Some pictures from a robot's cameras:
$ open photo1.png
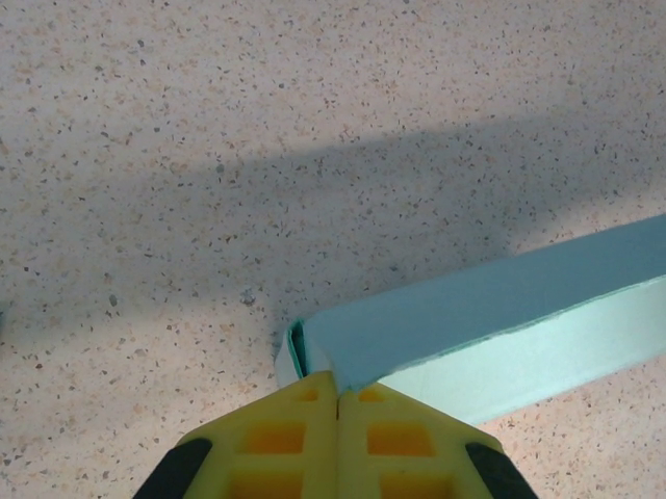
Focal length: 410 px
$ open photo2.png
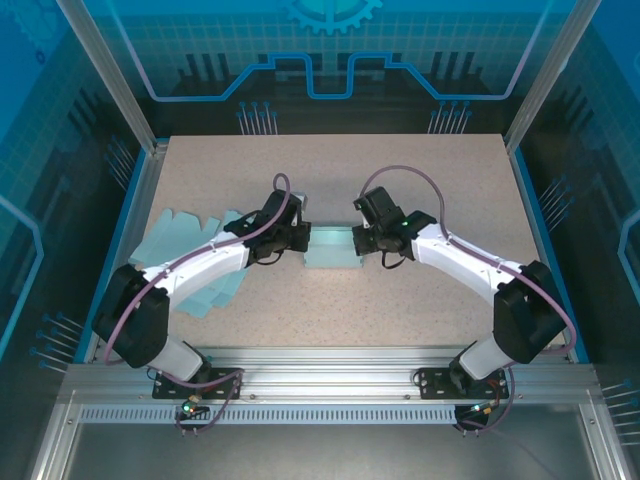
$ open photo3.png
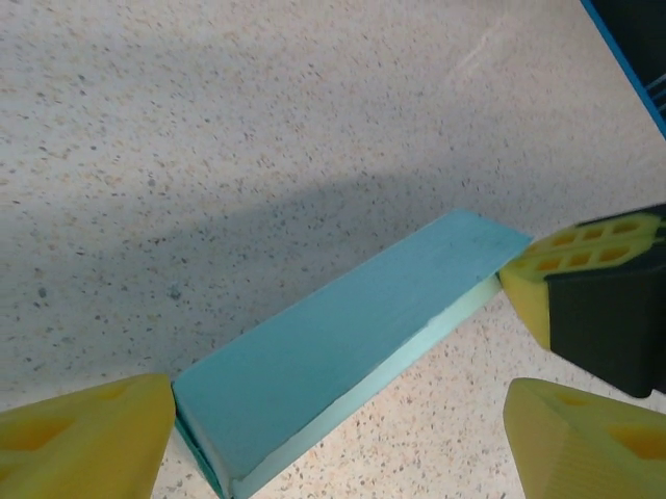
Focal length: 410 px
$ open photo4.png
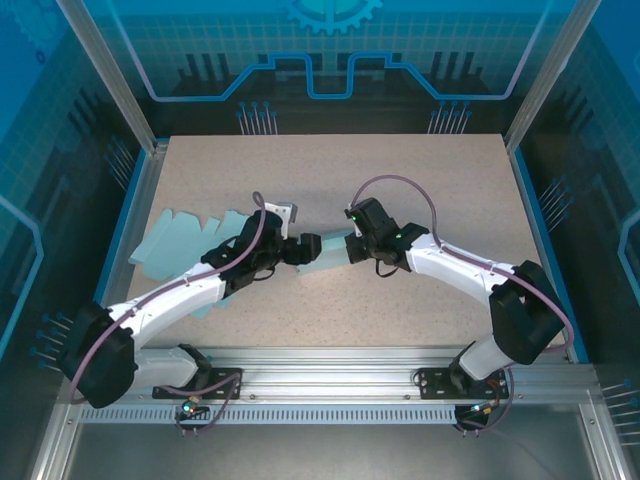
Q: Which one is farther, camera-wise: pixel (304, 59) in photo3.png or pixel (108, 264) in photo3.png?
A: pixel (304, 59) in photo3.png
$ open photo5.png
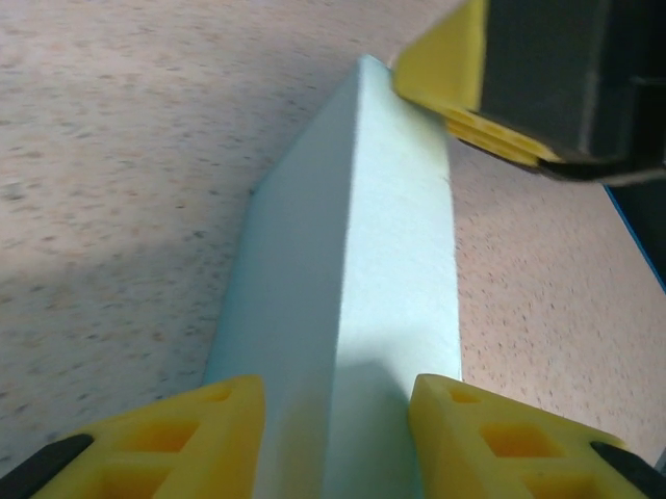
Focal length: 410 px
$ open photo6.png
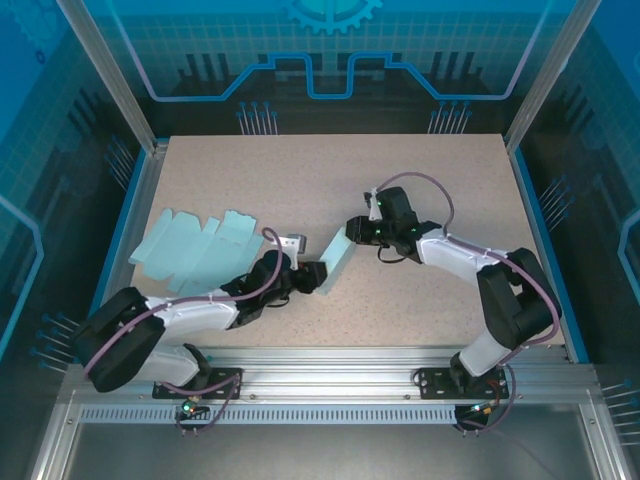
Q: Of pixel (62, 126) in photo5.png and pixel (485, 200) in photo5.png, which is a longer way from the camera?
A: pixel (485, 200) in photo5.png
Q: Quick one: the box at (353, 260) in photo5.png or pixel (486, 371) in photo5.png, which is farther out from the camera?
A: pixel (486, 371) in photo5.png
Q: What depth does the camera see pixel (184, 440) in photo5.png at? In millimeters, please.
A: 72
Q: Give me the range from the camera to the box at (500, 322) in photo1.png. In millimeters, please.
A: 105
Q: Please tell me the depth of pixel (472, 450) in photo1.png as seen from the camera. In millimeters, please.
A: 61
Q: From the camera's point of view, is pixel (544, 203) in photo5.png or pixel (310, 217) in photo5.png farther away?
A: pixel (544, 203) in photo5.png
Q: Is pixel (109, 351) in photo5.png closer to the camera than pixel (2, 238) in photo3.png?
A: Yep.
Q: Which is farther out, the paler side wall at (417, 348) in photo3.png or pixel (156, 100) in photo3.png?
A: pixel (156, 100) in photo3.png
